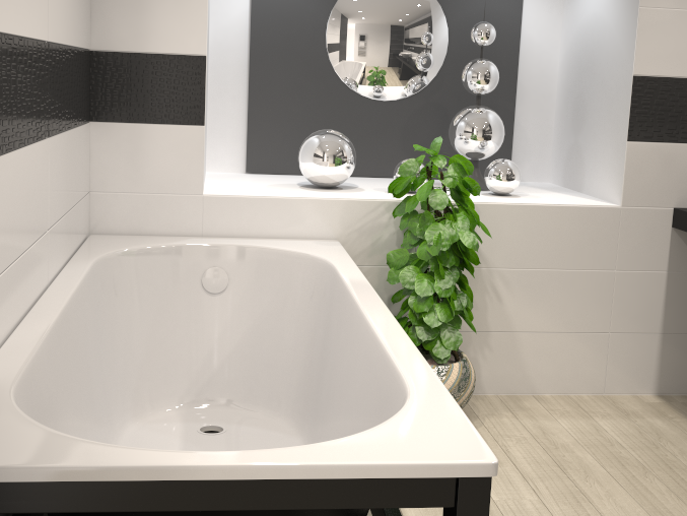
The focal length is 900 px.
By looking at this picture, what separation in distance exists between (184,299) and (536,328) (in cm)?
153

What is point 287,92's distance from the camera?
4405 mm

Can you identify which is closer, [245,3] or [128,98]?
[128,98]

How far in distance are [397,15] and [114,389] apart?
2.27 m

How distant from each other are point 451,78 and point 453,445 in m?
3.10

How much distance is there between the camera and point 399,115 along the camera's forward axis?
14.8ft

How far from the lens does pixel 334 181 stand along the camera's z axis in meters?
3.95

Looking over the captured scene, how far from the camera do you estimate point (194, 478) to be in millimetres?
1549

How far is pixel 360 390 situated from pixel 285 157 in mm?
2184

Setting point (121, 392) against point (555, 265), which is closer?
point (121, 392)

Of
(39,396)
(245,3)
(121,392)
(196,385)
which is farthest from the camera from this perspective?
(245,3)

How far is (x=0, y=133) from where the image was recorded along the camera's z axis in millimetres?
2050

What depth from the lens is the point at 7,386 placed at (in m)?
1.86

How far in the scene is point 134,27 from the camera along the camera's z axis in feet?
11.4

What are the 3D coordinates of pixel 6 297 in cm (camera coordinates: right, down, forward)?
(-82, 9, 218)

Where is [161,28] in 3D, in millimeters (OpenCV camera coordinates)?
(-715, -900, 3479)

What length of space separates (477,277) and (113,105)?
5.49ft

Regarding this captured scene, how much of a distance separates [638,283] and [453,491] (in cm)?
260

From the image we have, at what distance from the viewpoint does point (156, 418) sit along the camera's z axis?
135 inches

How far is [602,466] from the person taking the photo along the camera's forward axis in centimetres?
331

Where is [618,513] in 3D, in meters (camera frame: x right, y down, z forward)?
(0.88, 0.81, 2.95)

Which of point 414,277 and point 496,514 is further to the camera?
point 414,277

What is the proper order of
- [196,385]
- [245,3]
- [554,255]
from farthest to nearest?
[245,3], [554,255], [196,385]
